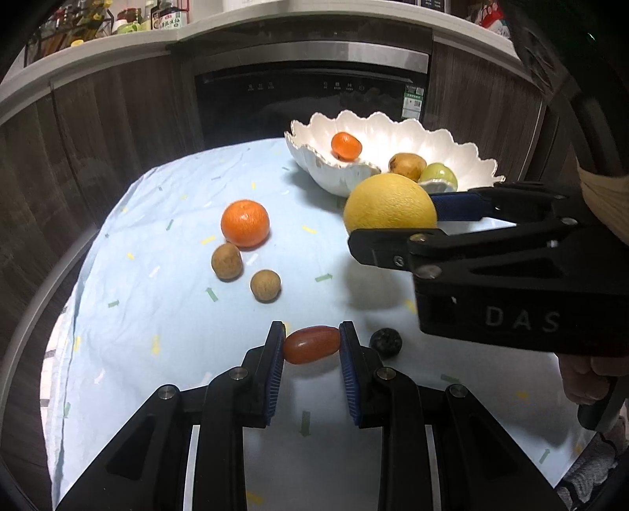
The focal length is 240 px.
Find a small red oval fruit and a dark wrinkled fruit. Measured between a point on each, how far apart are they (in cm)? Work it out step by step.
Small red oval fruit: pixel (309, 344), depth ≈ 10.8 cm
Dark wrinkled fruit: pixel (385, 341), depth ≈ 13.9 cm
Gap in the image plane ≈ 4.8 cm
Depth gap = 13.9 - 10.8 = 3.1 cm
Straight-line distance = sqrt(gap in the image plane^2 + depth gap^2) = sqrt(4.8^2 + 3.1^2) = 5.7 cm
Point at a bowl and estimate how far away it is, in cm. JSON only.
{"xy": [383, 137], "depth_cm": 35.9}
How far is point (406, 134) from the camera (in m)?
0.349
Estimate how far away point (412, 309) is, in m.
0.167
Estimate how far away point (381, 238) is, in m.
0.104
